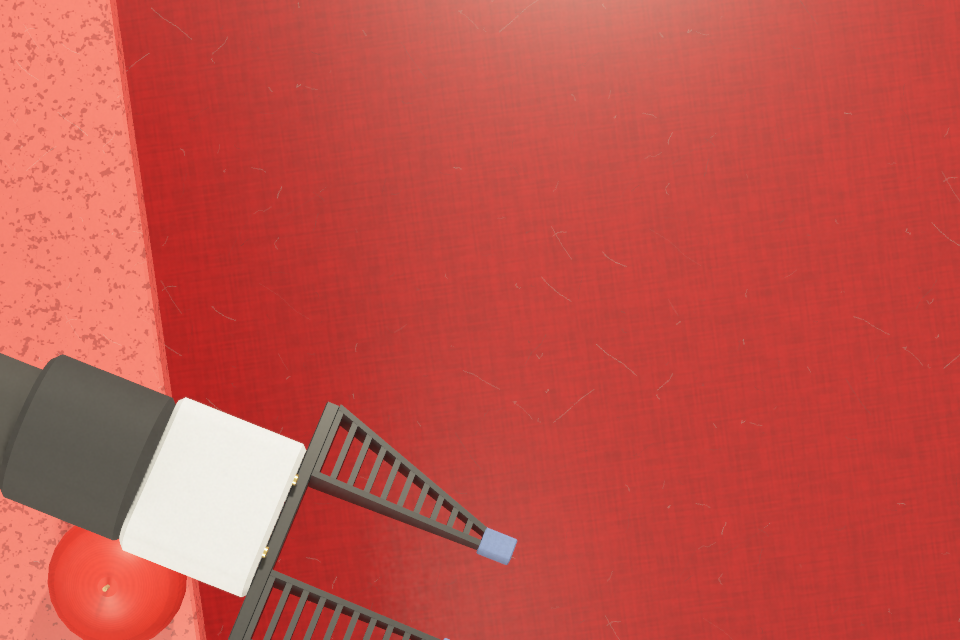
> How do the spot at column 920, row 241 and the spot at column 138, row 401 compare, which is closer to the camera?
The spot at column 138, row 401 is closer.
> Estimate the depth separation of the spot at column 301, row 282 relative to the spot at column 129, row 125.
It's 69 centimeters deeper.
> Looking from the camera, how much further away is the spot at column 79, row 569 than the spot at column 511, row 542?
Close to 28 centimeters.
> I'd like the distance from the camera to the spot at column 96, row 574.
The camera is 130 centimeters from the spot at column 96, row 574.
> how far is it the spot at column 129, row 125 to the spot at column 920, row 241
roughly 90 centimeters
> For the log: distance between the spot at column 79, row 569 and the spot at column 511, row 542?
approx 37 centimeters
